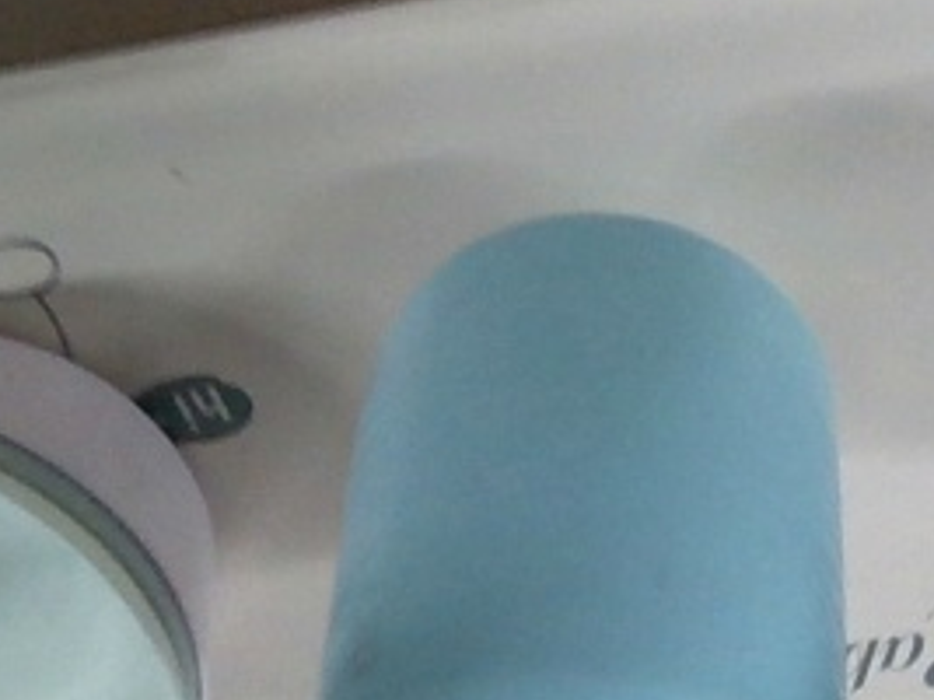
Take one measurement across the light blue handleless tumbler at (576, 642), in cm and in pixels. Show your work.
Real size ≈ 5.7 cm
Opposite edges: (327, 642), (841, 642)
Size in the image = 841 - 327 = 514 px
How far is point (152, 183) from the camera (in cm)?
26.1
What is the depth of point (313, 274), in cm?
27.0
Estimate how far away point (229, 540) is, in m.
0.297
